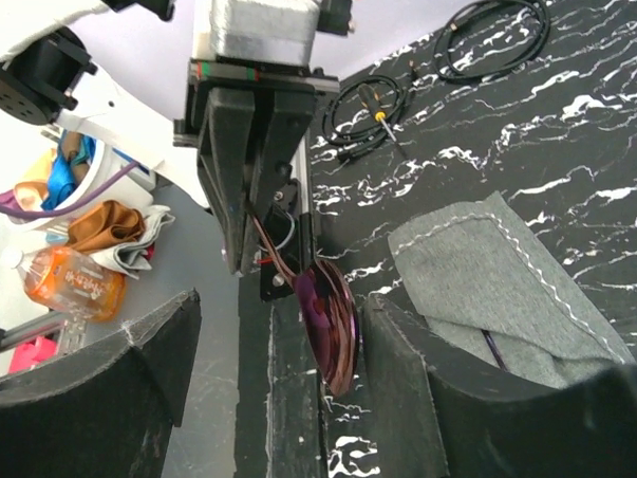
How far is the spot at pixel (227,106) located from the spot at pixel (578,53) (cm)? 52.0 centimetres
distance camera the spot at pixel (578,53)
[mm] 566 millimetres
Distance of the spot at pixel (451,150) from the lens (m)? 0.596 metres
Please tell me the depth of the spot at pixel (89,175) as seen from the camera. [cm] 76.6 centimetres
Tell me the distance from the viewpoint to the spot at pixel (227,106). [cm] 22.5 centimetres
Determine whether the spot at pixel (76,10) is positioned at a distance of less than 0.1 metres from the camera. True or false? False
